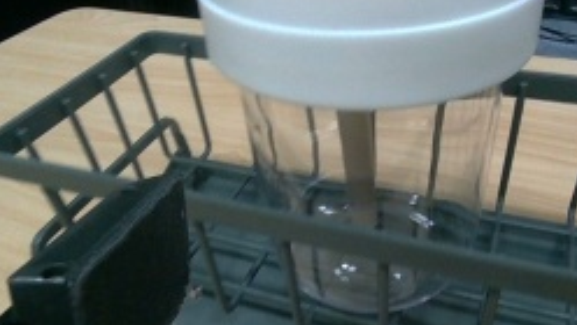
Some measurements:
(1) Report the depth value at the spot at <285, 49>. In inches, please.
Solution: About 3.9 inches
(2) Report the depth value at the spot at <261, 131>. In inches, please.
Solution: About 5.0 inches
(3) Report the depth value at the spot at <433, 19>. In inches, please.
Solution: About 3.7 inches
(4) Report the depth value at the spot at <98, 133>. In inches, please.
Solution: About 14.2 inches
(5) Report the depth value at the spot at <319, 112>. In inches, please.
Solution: About 4.4 inches
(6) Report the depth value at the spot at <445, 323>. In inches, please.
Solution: About 7.0 inches
